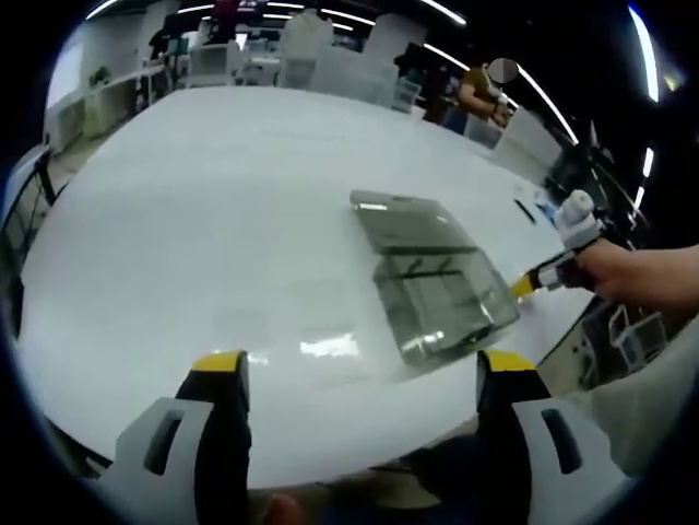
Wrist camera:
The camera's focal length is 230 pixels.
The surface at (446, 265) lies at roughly 29.9 cm from the camera.
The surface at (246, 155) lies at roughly 36.1 cm from the camera.
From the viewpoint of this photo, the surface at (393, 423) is 16.3 cm away.
